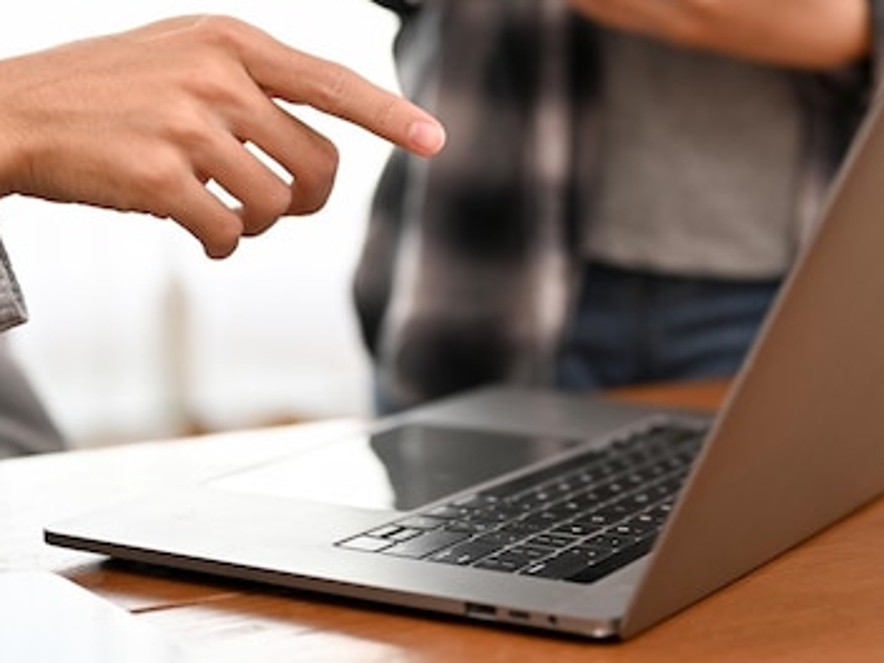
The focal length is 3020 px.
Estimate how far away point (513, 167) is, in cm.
167.2
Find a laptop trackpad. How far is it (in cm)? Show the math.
Pixel: (398, 465)
Edge pixels: (214, 485), (576, 443)
Span in pixels = √((576 − 214)² + (485 − 443)²) = 364 px
Actual span ≈ 14.8 cm
Distance from the camera = focal length × actual span / span in pixels = 3020 × 14.8 / 364 = 122.8 cm
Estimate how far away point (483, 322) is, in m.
1.675
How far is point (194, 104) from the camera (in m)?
1.084
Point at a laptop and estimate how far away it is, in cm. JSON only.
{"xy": [799, 388], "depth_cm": 103.3}
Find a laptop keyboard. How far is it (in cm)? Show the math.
Pixel: (556, 513)
Edge pixels: (340, 546), (686, 475)
Span in pixels = √((686 − 340)² + (546 − 475)²) = 353 px
Actual span ≈ 13.2 cm
Distance from the camera = focal length × actual span / span in pixels = 3020 × 13.2 / 353 = 112.9 cm
